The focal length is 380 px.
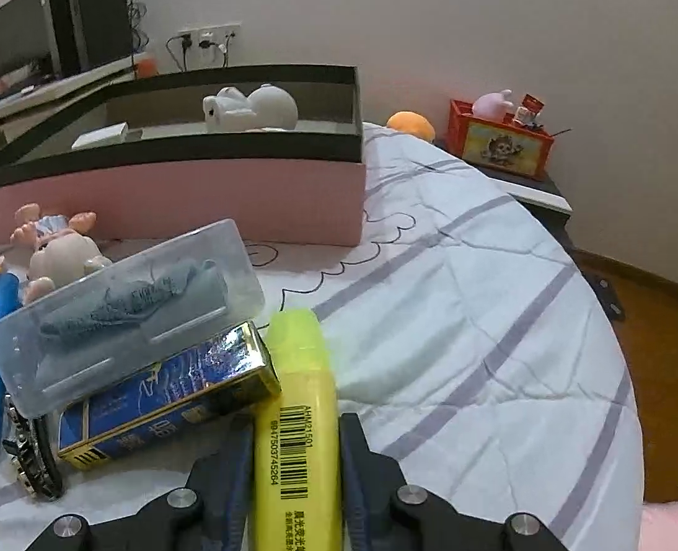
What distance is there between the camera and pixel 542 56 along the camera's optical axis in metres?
1.038

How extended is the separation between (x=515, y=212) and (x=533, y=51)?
48.29 inches

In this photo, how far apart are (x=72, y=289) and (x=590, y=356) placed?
20.8 cm

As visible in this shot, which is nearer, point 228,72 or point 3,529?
point 3,529

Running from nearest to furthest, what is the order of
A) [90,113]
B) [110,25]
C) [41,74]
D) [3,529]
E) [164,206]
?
[3,529] → [164,206] → [90,113] → [110,25] → [41,74]

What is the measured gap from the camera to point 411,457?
0.359ft

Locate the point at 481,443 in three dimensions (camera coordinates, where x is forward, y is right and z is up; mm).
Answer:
(114, 49, -54)

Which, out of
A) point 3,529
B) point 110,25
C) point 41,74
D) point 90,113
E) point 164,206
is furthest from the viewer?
point 41,74

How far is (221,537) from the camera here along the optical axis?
0.059 meters

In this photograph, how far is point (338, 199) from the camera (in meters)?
0.181

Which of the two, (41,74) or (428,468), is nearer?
(428,468)

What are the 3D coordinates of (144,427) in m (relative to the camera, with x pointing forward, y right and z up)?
(0.095, -0.056, -0.044)

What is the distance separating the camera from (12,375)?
0.272 ft

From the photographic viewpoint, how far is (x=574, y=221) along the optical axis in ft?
4.579

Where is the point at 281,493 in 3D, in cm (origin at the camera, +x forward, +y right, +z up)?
(8.7, -1.4, -5.6)

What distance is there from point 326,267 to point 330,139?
0.060 m

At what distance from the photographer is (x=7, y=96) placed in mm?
981

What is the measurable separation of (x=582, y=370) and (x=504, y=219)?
0.389 feet

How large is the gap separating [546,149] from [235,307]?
48.93 inches

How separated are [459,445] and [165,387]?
95mm

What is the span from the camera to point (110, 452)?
95mm

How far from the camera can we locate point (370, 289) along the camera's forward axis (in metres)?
0.170
